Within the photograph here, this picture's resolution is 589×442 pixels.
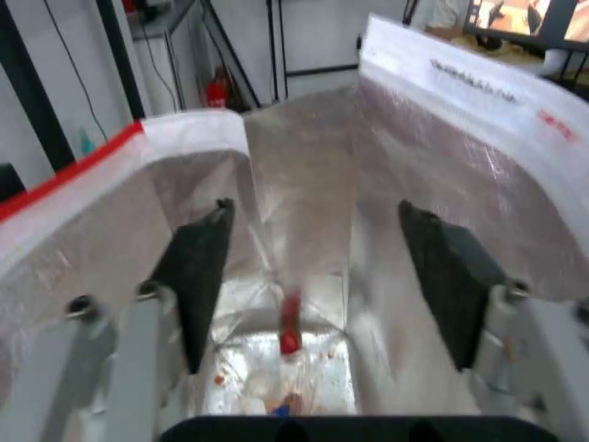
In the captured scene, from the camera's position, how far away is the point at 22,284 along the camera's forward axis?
8.13 inches

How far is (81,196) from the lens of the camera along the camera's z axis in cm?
22.6

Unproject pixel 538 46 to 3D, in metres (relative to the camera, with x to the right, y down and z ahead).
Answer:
(0.729, -0.397, 0.890)

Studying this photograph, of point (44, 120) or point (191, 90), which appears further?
point (191, 90)

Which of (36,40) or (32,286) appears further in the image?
(36,40)

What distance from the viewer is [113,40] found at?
3.864 ft

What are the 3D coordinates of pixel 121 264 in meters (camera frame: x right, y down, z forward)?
(-0.157, 0.028, 0.268)

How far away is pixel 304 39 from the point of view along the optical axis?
2782mm

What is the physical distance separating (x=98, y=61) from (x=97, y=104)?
13.8cm

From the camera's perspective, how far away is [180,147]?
261mm

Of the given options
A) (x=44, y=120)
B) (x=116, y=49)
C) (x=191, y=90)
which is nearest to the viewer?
(x=44, y=120)

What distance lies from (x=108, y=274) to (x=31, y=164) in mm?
766

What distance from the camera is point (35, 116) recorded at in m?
0.74

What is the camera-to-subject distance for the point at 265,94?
296.3 centimetres

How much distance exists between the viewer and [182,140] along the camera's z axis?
26.2 cm

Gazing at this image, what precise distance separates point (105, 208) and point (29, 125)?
818mm

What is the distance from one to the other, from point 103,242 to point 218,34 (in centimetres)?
259.3

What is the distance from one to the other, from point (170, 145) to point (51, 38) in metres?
0.89

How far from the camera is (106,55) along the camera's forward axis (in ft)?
3.79

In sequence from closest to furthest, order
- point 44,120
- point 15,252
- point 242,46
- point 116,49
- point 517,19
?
point 15,252
point 44,120
point 517,19
point 116,49
point 242,46

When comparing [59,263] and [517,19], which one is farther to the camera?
[517,19]

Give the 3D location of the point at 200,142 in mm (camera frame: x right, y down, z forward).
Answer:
(-85, -53, 265)

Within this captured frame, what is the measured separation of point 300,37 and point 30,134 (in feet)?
7.84
